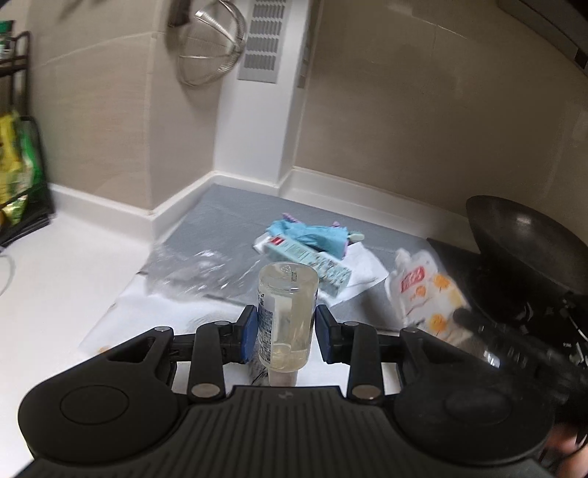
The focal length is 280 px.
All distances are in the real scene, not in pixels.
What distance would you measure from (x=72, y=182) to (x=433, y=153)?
0.810m

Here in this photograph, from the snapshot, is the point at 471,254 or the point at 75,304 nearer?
the point at 75,304

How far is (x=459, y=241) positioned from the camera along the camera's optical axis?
2.156 ft

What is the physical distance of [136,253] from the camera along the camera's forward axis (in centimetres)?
40.0

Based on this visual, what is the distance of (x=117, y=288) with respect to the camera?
333 mm

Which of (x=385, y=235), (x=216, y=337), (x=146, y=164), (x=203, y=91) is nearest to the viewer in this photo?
(x=216, y=337)

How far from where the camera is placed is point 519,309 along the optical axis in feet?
1.204

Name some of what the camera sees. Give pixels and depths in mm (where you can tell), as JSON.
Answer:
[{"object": "crumpled blue glove", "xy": [312, 235], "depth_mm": 439}, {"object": "grey mat", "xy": [235, 217], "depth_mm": 504}, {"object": "worktop", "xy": [55, 265], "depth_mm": 333}, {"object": "pale boxed carton", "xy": [312, 257], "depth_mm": 409}, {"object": "clear plastic bottle", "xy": [287, 313]}]

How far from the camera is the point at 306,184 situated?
68.8 cm

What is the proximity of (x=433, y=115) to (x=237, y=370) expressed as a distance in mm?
660

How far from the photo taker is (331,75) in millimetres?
546

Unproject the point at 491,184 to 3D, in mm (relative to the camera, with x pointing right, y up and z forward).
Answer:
(553, 164, 582)

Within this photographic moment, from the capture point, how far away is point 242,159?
1.813ft

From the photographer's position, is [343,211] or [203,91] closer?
[203,91]

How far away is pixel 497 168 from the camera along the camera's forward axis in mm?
556

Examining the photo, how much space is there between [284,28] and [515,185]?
0.710 metres

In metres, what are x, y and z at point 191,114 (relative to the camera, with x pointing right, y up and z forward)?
(-0.167, 0.222, 0.413)

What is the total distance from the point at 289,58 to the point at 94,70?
1.138ft
